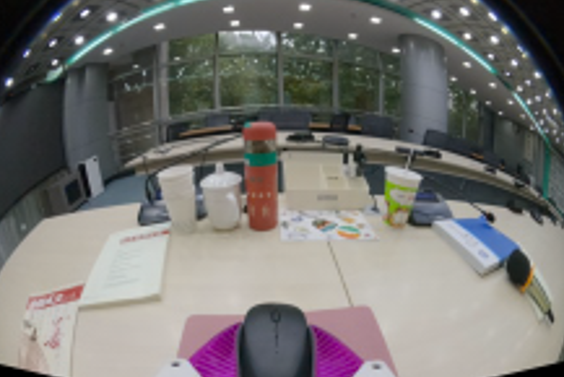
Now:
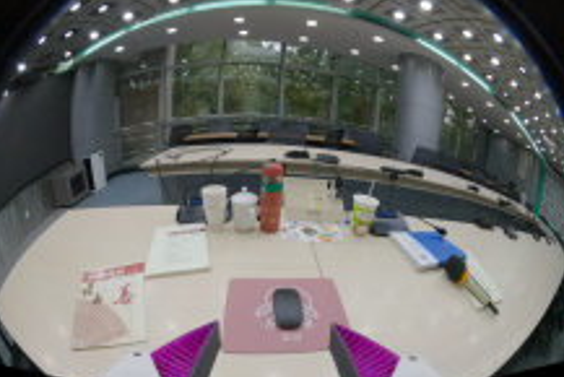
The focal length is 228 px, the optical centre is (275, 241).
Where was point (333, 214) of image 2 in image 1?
[356, 198]
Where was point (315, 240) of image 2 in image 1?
[334, 237]
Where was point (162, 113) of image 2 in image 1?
[158, 111]
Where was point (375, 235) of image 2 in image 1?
[416, 225]
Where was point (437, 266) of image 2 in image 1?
[498, 266]
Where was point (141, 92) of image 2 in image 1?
[137, 94]
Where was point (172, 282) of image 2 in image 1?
[108, 318]
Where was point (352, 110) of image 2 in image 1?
[354, 99]
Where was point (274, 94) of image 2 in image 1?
[273, 88]
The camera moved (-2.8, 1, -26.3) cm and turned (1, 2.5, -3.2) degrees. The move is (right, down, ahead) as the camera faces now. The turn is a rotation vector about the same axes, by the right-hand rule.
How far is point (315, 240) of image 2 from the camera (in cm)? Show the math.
Match in image 1: (334, 237)
Lens distortion: small
Without the rotation = (334, 237) rotated by (-1, -2.5, 3.2) degrees = (324, 244)
Shift in x = 324 - 315 = 9 px, too small to triangulate
Estimated depth ≈ 72.8 cm
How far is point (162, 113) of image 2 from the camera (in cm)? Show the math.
Match in image 1: (158, 111)
Lens distortion: too large to triangulate
Estimated depth ≈ 418.2 cm
